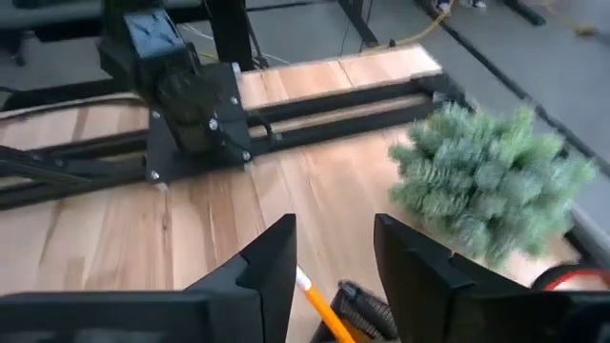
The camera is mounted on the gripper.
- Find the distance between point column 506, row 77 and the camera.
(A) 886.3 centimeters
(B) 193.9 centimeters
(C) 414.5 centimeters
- B
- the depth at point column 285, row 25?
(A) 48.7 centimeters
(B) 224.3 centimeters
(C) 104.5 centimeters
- B
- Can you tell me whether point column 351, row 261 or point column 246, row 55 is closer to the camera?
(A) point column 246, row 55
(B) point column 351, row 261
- B
